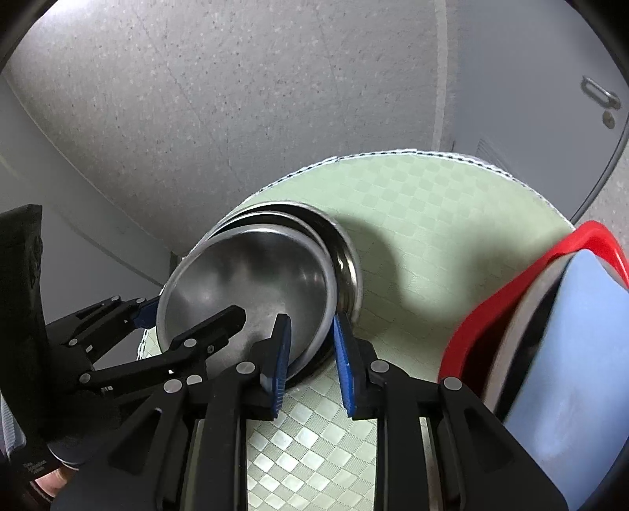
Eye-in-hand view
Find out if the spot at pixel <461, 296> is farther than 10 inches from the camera No.
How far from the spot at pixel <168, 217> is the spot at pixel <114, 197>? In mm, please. 310 millimeters.
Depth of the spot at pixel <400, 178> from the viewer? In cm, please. 19.2 centimeters.
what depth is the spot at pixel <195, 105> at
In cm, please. 64.2 centimeters.
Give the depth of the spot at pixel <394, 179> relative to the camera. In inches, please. 7.6 inches.
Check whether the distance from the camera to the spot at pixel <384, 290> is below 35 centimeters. Yes.
